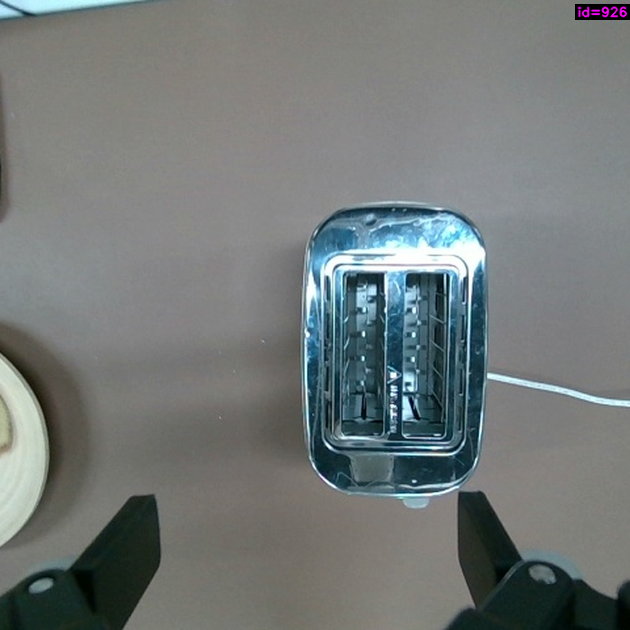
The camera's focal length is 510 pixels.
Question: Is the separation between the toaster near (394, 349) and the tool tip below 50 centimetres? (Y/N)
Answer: Y.

